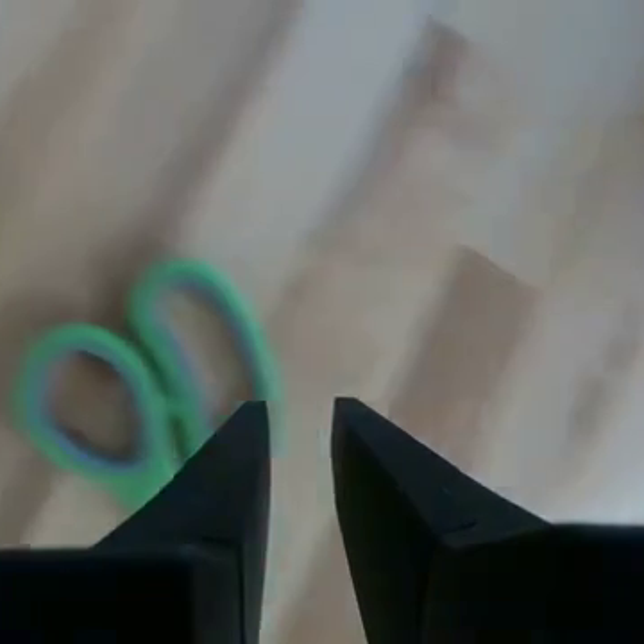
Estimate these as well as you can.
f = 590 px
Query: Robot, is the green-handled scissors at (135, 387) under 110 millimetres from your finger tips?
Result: yes
